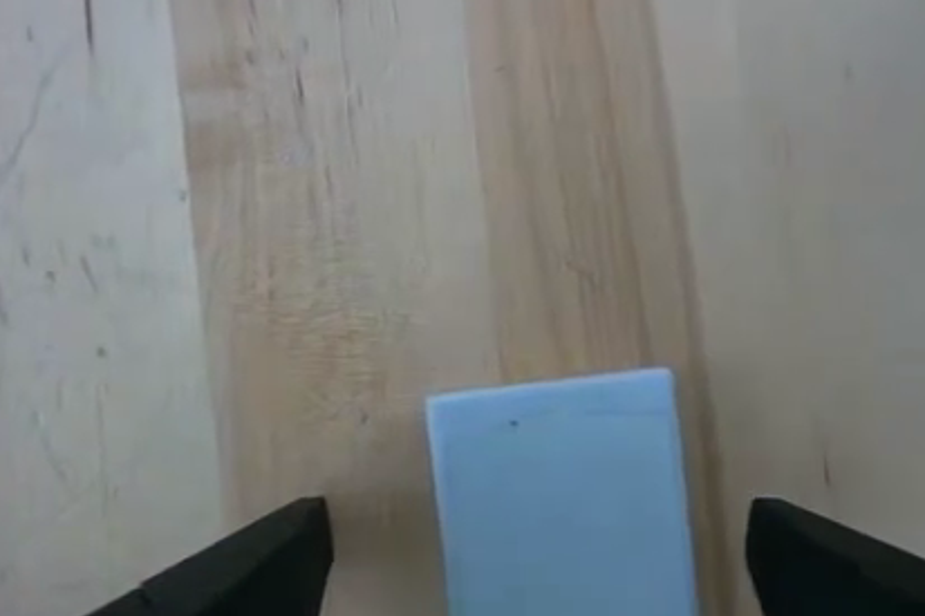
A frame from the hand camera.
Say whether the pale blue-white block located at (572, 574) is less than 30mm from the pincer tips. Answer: Yes
